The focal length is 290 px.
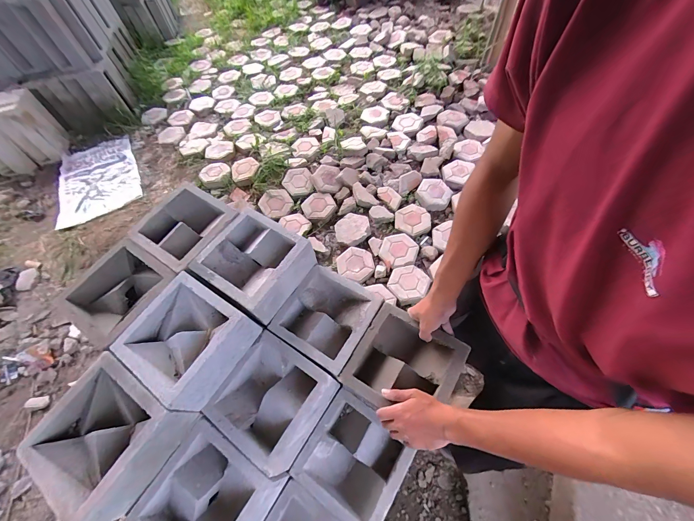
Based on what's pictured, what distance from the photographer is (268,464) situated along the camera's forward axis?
535 millimetres

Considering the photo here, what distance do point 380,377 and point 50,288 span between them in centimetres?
202.3

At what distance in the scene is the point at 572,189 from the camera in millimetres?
223

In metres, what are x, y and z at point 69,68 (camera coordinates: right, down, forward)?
(-1.741, -1.203, 1.827)

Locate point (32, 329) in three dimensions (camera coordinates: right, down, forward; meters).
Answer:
(-1.645, 0.361, 1.525)

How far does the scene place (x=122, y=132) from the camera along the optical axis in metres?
2.14

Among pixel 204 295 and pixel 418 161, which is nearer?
pixel 204 295

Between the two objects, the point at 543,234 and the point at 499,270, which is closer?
the point at 543,234

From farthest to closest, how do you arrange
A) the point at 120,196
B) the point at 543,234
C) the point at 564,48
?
1. the point at 120,196
2. the point at 543,234
3. the point at 564,48

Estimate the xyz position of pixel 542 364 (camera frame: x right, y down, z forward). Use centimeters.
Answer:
(27.6, 14.8, 41.3)

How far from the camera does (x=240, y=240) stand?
27.80 inches

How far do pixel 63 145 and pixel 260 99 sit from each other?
55.52 inches

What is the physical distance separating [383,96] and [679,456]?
259.0 cm

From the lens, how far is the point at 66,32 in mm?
1663

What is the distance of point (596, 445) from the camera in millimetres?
289

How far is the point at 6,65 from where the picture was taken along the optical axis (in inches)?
69.65

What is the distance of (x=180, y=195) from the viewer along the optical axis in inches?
29.22

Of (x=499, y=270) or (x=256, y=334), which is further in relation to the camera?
(x=256, y=334)

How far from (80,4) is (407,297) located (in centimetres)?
254.3

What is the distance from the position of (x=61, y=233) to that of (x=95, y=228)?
0.548 feet

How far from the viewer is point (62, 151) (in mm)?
2040

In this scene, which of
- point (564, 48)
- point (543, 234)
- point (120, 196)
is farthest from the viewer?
point (120, 196)

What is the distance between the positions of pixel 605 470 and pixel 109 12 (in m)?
3.06
